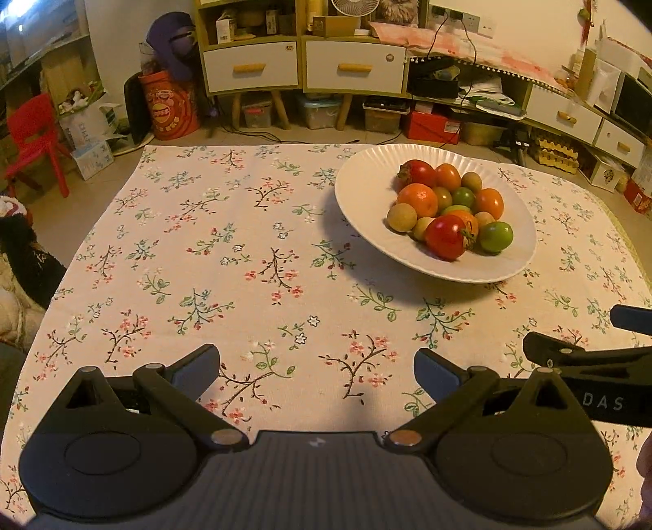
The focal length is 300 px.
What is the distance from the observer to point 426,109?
102.2 centimetres

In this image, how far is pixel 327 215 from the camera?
12.08 inches

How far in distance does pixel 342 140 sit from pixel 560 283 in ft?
3.341

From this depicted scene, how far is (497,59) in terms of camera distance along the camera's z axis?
78.4 centimetres

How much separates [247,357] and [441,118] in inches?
47.31

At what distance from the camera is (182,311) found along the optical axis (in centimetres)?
24.1

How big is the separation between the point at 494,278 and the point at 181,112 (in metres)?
1.376

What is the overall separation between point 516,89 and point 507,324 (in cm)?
123.5

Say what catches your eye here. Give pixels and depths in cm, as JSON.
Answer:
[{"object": "flowered tablecloth", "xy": [228, 261], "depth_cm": 27.3}]

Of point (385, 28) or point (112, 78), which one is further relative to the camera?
point (112, 78)

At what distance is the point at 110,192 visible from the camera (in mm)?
962

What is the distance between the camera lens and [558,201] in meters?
0.338

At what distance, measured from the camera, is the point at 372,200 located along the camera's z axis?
11.51 inches

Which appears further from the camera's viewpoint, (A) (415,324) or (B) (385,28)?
(B) (385,28)

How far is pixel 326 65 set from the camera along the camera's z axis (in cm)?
90.4

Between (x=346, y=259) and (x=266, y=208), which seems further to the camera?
(x=266, y=208)

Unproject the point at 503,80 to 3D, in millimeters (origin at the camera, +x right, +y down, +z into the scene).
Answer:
(791, -842, 901)

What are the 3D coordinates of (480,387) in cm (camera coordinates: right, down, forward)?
(4.8, 3.2, 7.6)
